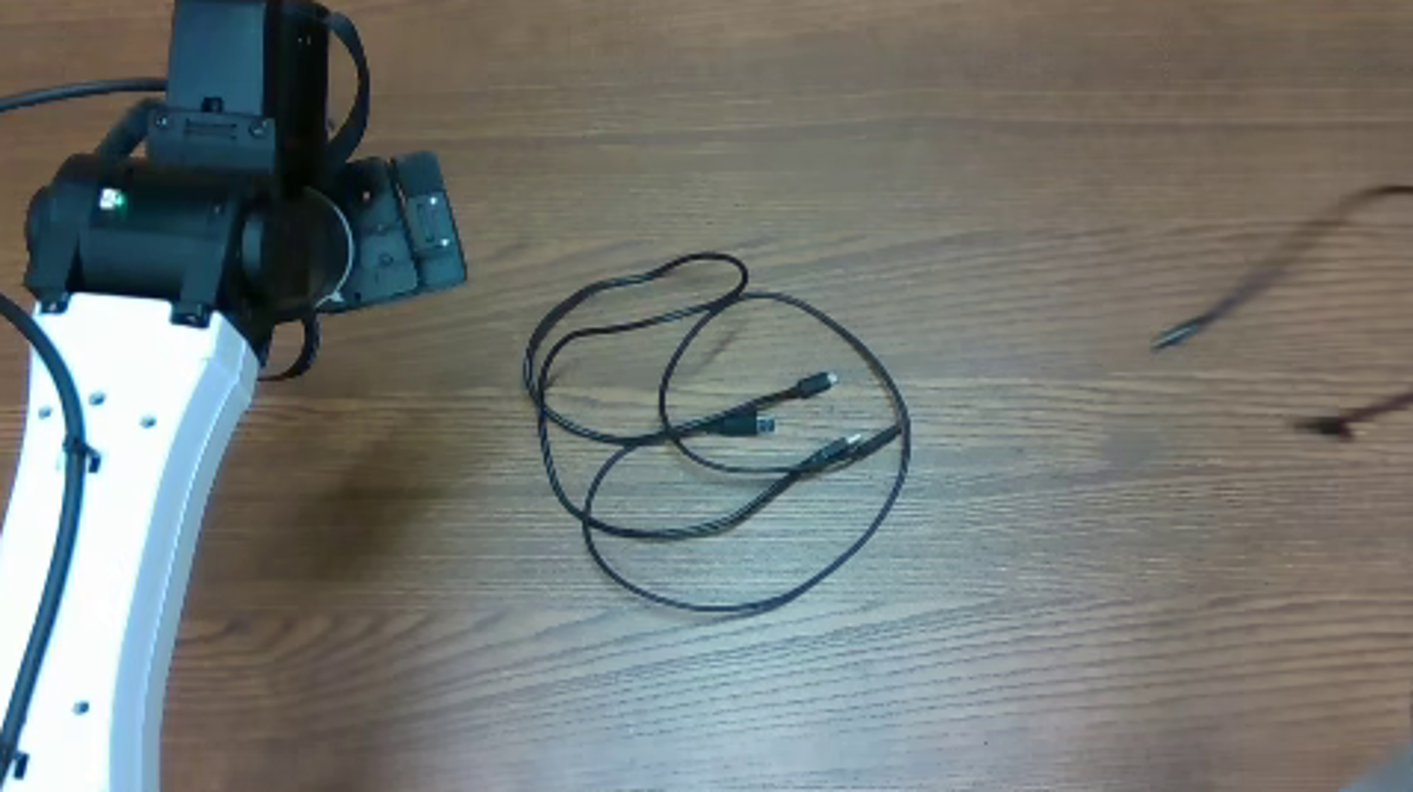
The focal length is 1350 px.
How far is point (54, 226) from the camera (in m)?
0.46
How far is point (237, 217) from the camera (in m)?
0.46
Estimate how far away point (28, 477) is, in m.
0.43
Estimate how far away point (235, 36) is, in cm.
51.3
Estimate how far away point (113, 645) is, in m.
0.42
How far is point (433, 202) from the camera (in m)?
0.66
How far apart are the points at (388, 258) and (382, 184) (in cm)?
3.5
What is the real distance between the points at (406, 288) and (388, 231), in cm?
2.8
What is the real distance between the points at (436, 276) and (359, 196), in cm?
5.4
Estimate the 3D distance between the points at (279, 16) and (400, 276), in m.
0.15
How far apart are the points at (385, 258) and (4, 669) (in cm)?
28.8
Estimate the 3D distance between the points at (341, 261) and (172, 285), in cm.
16.0
